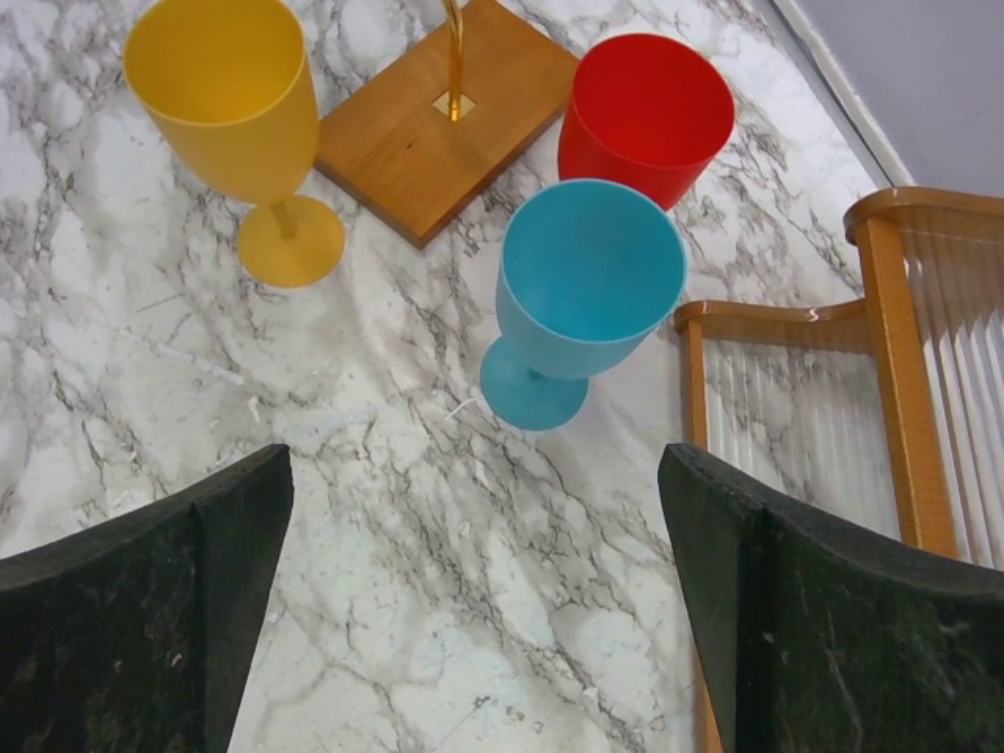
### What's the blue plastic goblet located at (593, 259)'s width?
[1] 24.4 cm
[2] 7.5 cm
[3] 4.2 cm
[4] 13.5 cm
[2]

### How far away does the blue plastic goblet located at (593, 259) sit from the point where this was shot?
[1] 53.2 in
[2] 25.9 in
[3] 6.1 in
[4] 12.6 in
[4]

